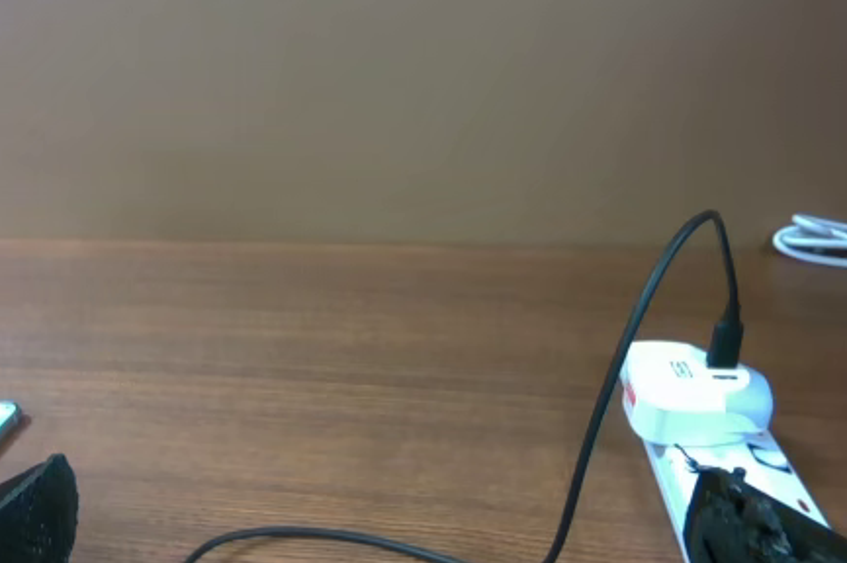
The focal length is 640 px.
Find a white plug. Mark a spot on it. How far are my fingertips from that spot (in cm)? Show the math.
Where the fingertips would meet: pixel (381, 497), depth ≈ 9.5 cm
White plug: pixel (695, 405), depth ≈ 32.4 cm
Forward = object depth − fingertip depth = 32.4 − 9.5 = 22.9 cm
Right of the fingertips ≈ 16.0 cm
Down from the fingertips ≈ 3.8 cm
Distance = √(forward² + right² + down²) = √(22.9² + 16.0² + 3.8²) = 28.2 cm
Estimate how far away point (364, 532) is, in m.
0.321
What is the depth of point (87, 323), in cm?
51.7
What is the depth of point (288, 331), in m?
0.500
